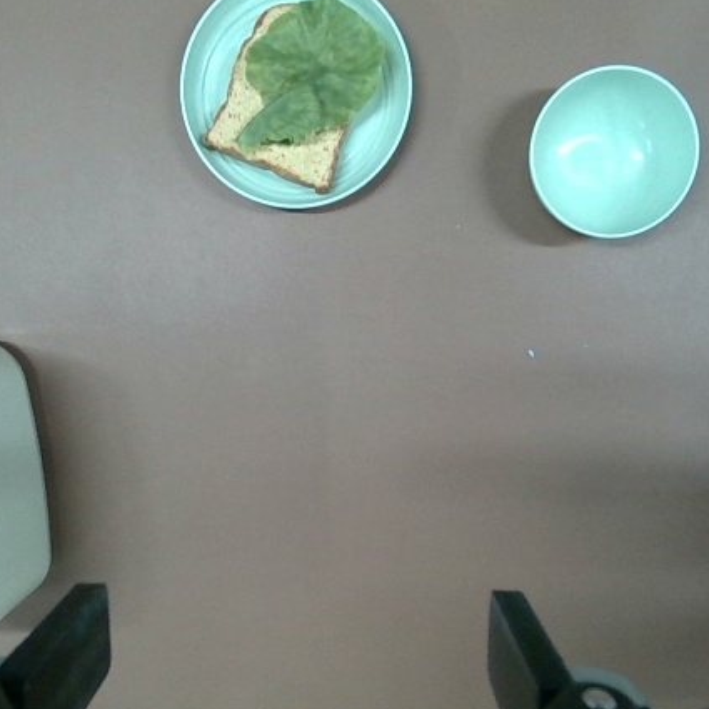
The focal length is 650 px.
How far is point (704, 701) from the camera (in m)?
0.62
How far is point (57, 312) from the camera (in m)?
0.61
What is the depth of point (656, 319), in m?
0.58
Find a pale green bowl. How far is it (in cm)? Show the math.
Position in the image: (614, 150)
Edges: (614, 65), (614, 237)
Apparent span = 237 - 65 = 172 px
Actual span ≈ 13.8 cm
Depth = focal length * actual span / apparent span = 650 * 13.8 / 172 = 52.2 cm
